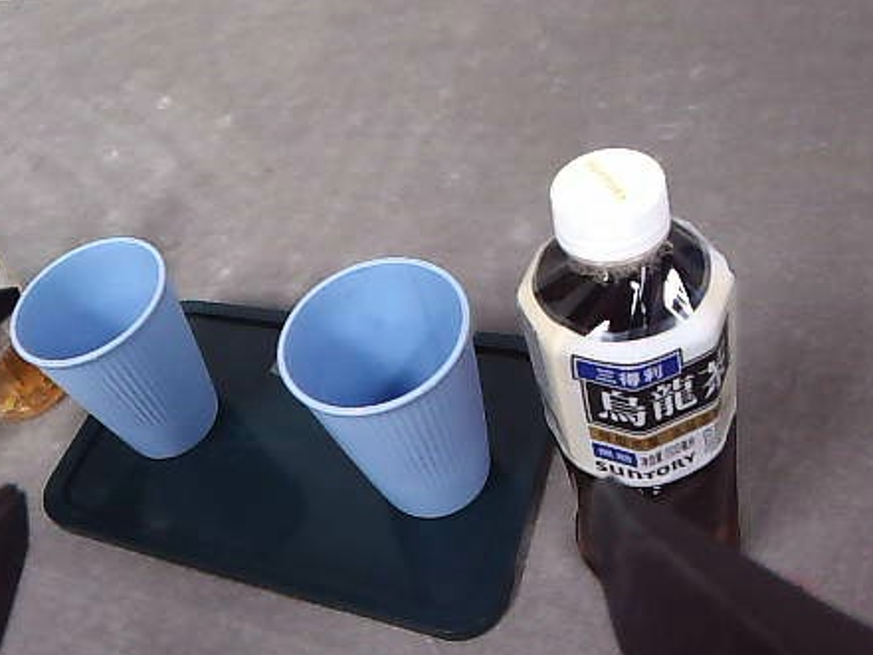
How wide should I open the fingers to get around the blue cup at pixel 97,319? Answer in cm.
About 7.1 cm.
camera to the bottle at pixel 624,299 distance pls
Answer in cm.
25.1 cm, roughly.
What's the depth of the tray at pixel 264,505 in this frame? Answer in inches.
About 17.8 in.
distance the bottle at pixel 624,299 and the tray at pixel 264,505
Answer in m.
Straight line: 0.254 m.
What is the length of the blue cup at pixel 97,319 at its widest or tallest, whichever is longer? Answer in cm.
I'd guess 11.9 cm.
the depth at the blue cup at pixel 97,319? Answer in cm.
Its depth is about 48.0 cm.
